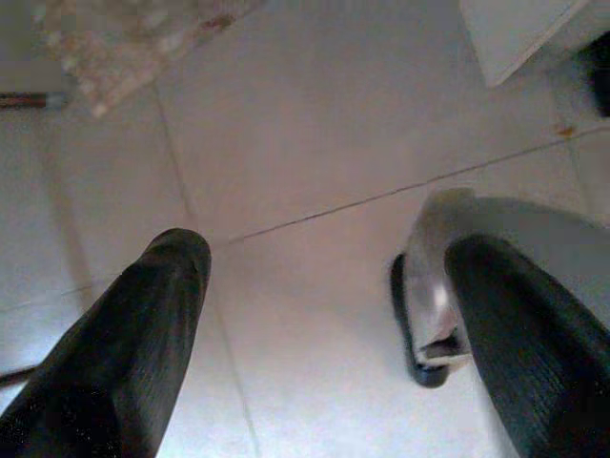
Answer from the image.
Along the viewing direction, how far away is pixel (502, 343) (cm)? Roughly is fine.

8 cm

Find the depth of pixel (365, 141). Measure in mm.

554 mm

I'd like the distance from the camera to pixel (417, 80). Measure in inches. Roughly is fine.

22 in

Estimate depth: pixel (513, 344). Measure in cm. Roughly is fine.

7 cm

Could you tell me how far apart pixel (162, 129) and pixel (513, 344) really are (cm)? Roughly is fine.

61 cm

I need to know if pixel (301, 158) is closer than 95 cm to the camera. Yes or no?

Yes

